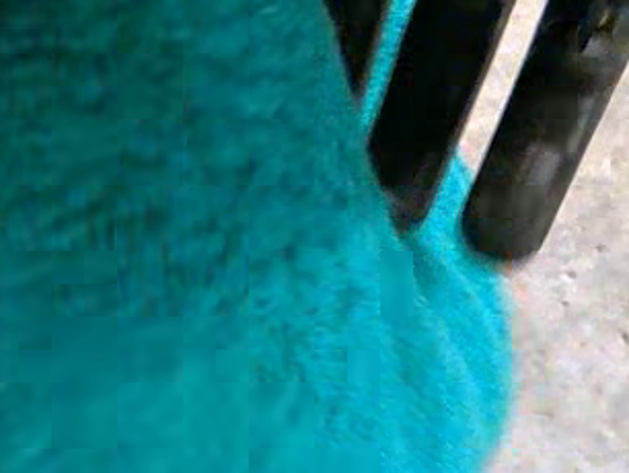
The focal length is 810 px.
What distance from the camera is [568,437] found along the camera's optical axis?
1.885 ft

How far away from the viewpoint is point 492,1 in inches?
4.90

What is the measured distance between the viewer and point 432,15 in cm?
12.6

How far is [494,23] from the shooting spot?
12.7 centimetres

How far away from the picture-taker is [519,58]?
0.520 metres

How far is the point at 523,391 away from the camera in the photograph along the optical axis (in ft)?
1.890

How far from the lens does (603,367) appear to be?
1.824 feet

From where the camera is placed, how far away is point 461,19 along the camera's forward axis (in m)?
0.125

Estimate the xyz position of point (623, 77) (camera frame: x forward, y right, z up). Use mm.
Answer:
(512, 186, 96)

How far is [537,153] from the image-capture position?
0.398ft

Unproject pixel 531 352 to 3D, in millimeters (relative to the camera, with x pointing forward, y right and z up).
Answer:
(568, 148, -80)
